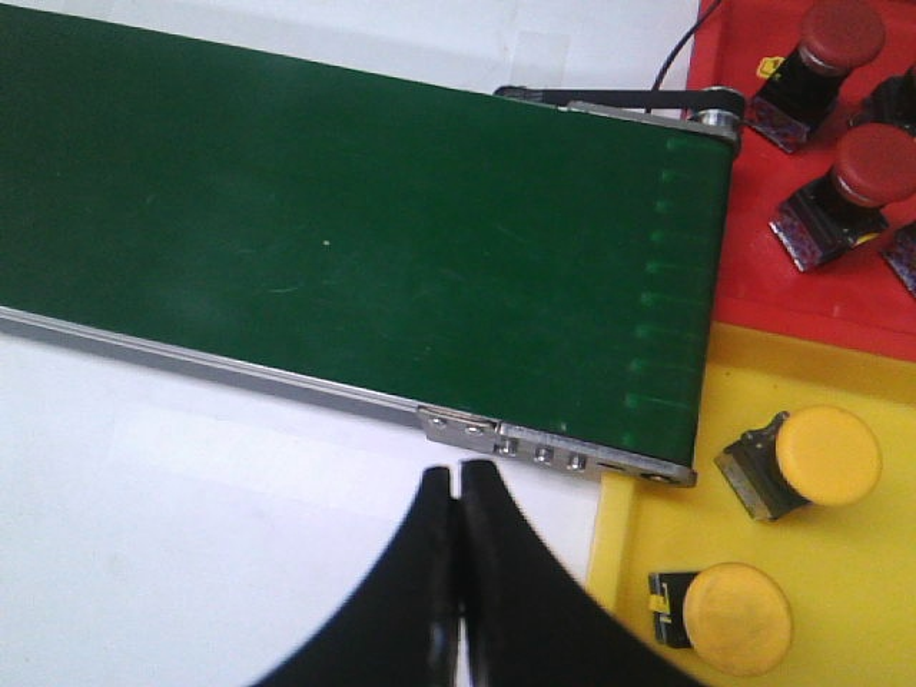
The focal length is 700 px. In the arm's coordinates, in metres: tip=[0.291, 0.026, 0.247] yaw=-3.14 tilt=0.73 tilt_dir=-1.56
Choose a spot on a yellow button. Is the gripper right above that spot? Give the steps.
Yellow button: pixel (736, 608)
Going straight down, the gripper lands at: (475, 569)
Offset right in the image ≈ 0.092 m
Offset up in the image ≈ -0.014 m
Image right, in the arm's axes = (cos(yaw), sin(yaw)) = (cos(-3.14), sin(-3.14)) = (-1.000, -0.002)
Image up, in the arm's axes = (-sin(yaw), cos(yaw)) = (0.002, -1.000)
Move = offset right · image right + offset up · image up = 0.092 · (-1.000, -0.002) + (-0.014) · (0.002, -1.000) = (-0.092, 0.014) m
Goal = tip + move = (0.291, 0.026) + (-0.092, 0.014) = (0.199, 0.040) m
Distance to move = √((-0.092)² + 0.014²) = 0.093 m
Lined up (within 0.02 m)? 0.093 ≥ 0.02, so no
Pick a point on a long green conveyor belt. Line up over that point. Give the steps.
Long green conveyor belt: pixel (491, 265)
Going straight down, the gripper lands at: (475, 569)
Offset right in the image ≈ 0.009 m
Offset up in the image ≈ 0.123 m
Image right, in the arm's axes = (cos(yaw), sin(yaw)) = (cos(-3.14), sin(-3.14)) = (-1.000, -0.002)
Image up, in the arm's axes = (-sin(yaw), cos(yaw)) = (0.002, -1.000)
Move = offset right · image right + offset up · image up = 0.009 · (-1.000, -0.002) + 0.123 · (0.002, -1.000) = (-0.009, -0.123) m
Goal = tip + move = (0.291, 0.026) + (-0.009, -0.123) = (0.282, -0.097) m
Distance to move = √((-0.009)² + (-0.123)²) = 0.123 m
Lined up already (within 0.02 m)? 0.123 ≥ 0.02, so no
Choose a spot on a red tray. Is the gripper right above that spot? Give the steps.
Red tray: pixel (850, 304)
Going straight down, the gripper lands at: (475, 569)
Offset right in the image ≈ 0.193 m
Offset up in the image ≈ 0.129 m
Image right, in the arm's axes = (cos(yaw), sin(yaw)) = (cos(-3.14), sin(-3.14)) = (-1.000, -0.002)
Image up, in the arm's axes = (-sin(yaw), cos(yaw)) = (0.002, -1.000)
Move = offset right · image right + offset up · image up = 0.193 · (-1.000, -0.002) + 0.129 · (0.002, -1.000) = (-0.193, -0.129) m
Goal = tip + move = (0.291, 0.026) + (-0.193, -0.129) = (0.098, -0.103) m
Distance to move = √((-0.193)² + (-0.129)²) = 0.232 m
Lined up (within 0.02 m)? 0.232 ≥ 0.02, so no
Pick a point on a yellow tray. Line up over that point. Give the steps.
Yellow tray: pixel (840, 564)
Going straight down, the gripper lands at: (475, 569)
Offset right in the image ≈ 0.166 m
Offset up in the image ≈ 0.004 m
Image right, in the arm's axes = (cos(yaw), sin(yaw)) = (cos(-3.14), sin(-3.14)) = (-1.000, -0.002)
Image up, in the arm's axes = (-sin(yaw), cos(yaw)) = (0.002, -1.000)
Move = offset right · image right + offset up · image up = 0.166 · (-1.000, -0.002) + 0.004 · (0.002, -1.000) = (-0.166, -0.004) m
Goal = tip + move = (0.291, 0.026) + (-0.166, -0.004) = (0.125, 0.022) m
Distance to move = √((-0.166)² + (-0.004)²) = 0.166 m
Lined up already (within 0.02 m)? 0.166 ≥ 0.02, so no
